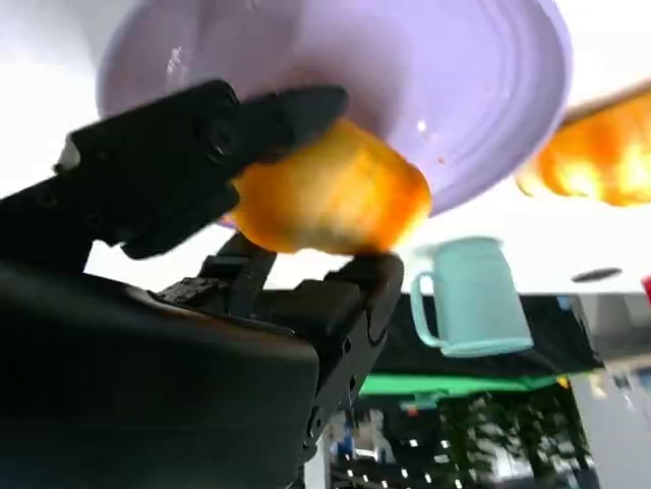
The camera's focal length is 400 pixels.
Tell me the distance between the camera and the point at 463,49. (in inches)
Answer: 6
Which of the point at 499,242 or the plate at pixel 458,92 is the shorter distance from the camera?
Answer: plate at pixel 458,92
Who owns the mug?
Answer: Can't tell from the photo.
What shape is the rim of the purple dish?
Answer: The rim of the purple dish is rounded.
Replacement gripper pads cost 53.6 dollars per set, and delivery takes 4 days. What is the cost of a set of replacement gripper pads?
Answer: 53.6 dollars
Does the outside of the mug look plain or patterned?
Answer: The outside of the mug looks plain, with no visible pattern.
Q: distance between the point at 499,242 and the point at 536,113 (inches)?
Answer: 9
